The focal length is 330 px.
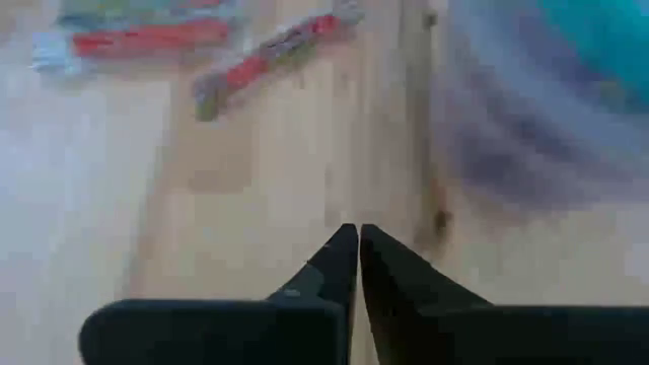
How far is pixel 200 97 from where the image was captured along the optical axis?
197mm

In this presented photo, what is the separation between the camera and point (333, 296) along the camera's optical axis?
0.06 metres

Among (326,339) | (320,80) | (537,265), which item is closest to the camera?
(326,339)

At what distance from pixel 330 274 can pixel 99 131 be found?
189 mm

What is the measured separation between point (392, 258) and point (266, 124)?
13.2 cm

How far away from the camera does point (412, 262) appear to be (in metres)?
0.08

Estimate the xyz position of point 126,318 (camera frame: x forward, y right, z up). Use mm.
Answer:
(35, -22, -14)

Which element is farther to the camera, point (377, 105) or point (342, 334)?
point (377, 105)

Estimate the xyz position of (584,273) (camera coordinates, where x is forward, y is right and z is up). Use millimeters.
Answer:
(147, 116, -40)

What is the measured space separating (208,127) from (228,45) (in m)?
0.06

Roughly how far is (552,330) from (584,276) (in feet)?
0.48

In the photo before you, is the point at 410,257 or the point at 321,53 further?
the point at 321,53

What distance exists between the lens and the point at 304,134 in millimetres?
185

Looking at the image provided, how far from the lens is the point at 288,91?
195mm

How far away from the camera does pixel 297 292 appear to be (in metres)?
0.06

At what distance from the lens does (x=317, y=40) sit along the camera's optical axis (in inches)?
8.03

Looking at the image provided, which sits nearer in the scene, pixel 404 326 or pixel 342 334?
pixel 342 334

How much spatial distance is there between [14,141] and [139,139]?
7.1 cm

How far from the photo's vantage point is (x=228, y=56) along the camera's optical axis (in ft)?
0.67

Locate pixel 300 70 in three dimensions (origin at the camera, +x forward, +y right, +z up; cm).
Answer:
(19.9, -1.6, 7.0)

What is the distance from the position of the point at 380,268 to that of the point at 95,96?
20.8 cm

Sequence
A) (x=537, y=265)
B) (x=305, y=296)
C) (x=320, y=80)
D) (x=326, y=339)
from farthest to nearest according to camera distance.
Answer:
(x=320, y=80)
(x=537, y=265)
(x=305, y=296)
(x=326, y=339)

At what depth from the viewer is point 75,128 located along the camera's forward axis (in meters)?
0.19
